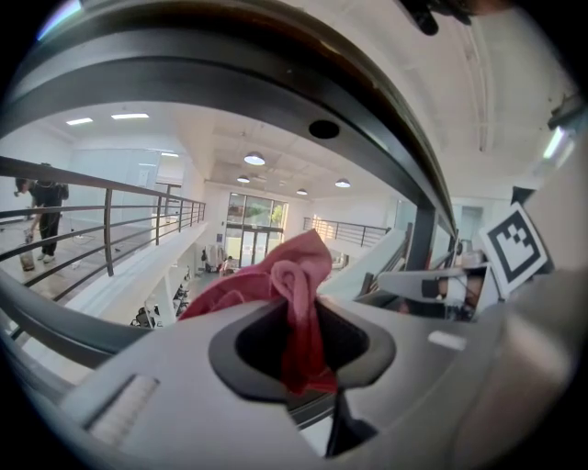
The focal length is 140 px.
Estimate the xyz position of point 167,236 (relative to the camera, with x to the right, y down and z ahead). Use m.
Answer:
(-2.445, 0.188, 2.091)

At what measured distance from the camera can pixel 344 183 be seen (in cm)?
417.2

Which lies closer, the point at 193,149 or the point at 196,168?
the point at 193,149

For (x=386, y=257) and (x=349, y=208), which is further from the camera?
(x=349, y=208)

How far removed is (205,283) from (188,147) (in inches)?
203.25

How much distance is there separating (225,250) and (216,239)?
30.90 inches

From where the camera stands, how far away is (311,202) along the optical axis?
7904 mm

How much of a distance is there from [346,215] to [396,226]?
2126 millimetres

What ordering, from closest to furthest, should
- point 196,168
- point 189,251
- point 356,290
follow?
point 356,290 < point 196,168 < point 189,251

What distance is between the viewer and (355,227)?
5.328 meters

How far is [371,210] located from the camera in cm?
495.0

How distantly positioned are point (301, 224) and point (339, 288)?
20.259 feet

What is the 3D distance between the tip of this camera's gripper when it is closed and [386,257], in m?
3.646

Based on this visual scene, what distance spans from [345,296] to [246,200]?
6.436 metres

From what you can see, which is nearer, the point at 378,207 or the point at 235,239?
the point at 378,207

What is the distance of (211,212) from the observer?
6.003 m

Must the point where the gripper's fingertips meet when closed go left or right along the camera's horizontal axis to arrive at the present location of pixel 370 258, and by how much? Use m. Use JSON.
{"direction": "right", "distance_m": 1.585}

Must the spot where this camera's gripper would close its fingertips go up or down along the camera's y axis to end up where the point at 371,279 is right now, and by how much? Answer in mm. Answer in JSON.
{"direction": "down", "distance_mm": 1016}

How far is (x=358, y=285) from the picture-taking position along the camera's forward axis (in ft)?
8.106

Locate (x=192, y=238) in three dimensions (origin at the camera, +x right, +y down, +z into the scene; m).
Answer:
(-2.884, 0.328, 3.361)

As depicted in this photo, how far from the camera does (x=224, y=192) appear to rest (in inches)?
244.58

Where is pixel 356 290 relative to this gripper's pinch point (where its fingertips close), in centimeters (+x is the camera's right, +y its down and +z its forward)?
(121.4, 121.5, 233.0)

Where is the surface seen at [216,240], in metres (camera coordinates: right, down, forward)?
(-3.842, 0.660, 6.216)

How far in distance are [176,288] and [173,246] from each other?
1.091 m

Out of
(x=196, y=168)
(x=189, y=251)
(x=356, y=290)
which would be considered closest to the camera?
(x=356, y=290)

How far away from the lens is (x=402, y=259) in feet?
10.957

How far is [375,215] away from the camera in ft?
15.716
